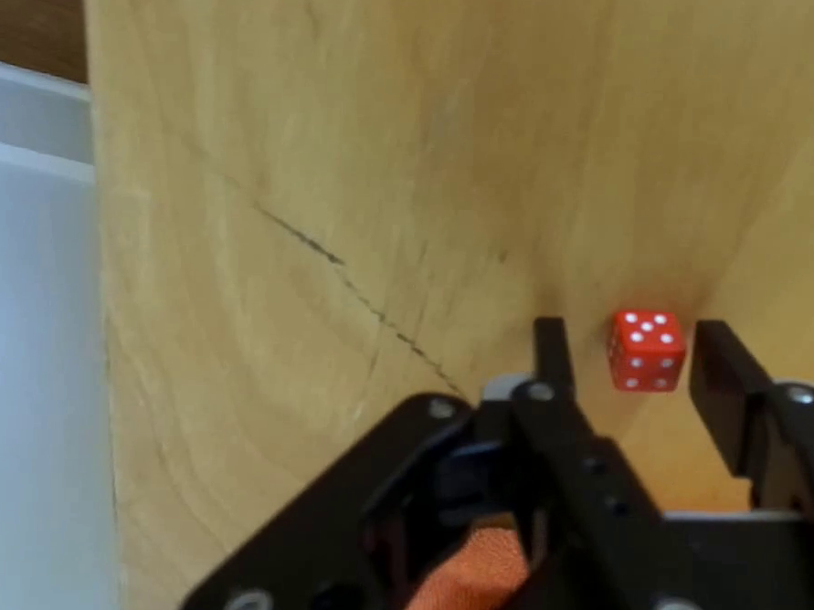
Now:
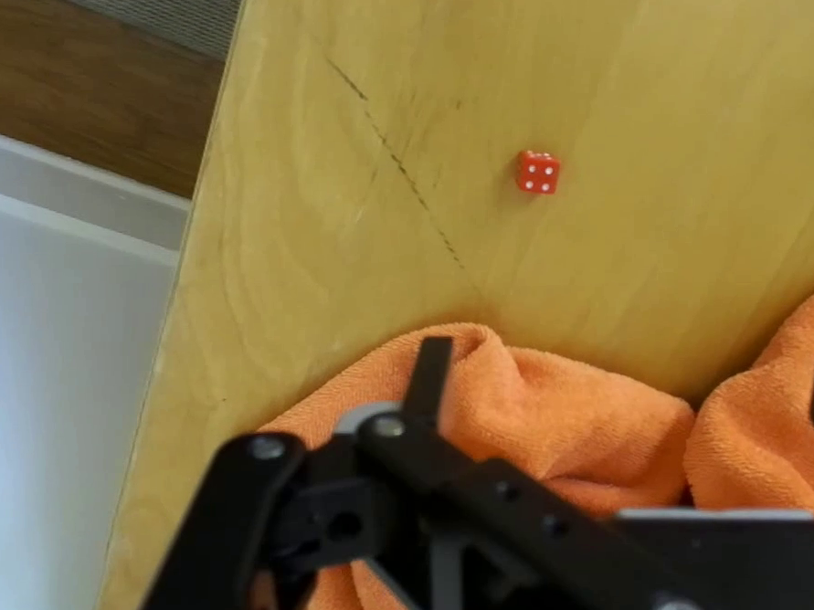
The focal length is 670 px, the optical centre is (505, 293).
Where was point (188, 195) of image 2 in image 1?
hidden
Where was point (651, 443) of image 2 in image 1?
out of view
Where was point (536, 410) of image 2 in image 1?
out of view
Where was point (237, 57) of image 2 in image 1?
[105, 224]
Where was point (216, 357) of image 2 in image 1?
[194, 566]
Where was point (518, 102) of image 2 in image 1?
[610, 244]
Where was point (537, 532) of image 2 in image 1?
on the gripper
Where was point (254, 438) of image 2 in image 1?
on the gripper
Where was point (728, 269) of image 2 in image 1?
out of view
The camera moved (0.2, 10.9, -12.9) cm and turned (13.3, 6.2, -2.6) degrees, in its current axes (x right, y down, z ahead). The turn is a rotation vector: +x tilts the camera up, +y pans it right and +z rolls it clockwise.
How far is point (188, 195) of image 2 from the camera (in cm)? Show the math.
Same point in image 1: hidden, so can't triangulate
Depth by eye: about 110.1 cm
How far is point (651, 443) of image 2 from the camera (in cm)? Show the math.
Same point in image 1: out of view, so can't triangulate
Depth by eye: about 33.8 cm
